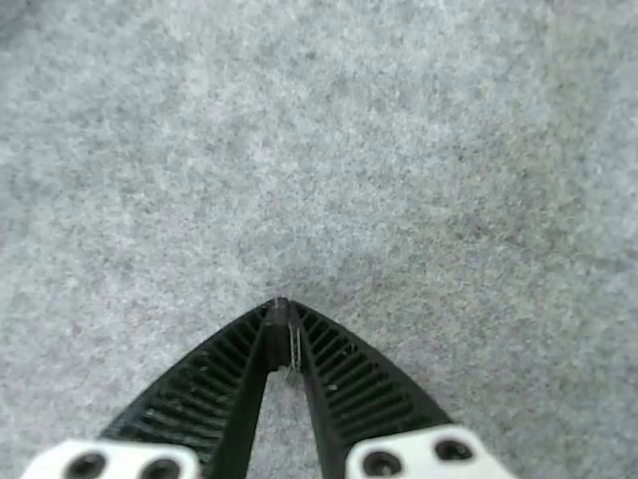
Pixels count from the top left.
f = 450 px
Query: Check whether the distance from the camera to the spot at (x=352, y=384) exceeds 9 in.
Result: no
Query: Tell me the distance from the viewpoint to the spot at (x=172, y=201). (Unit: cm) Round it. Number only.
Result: 12
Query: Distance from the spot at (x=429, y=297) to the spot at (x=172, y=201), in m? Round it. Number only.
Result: 0.07
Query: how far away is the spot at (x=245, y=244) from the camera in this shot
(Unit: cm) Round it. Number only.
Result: 12
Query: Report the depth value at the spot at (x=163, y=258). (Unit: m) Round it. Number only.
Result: 0.12
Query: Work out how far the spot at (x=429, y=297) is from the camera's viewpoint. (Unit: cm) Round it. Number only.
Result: 12
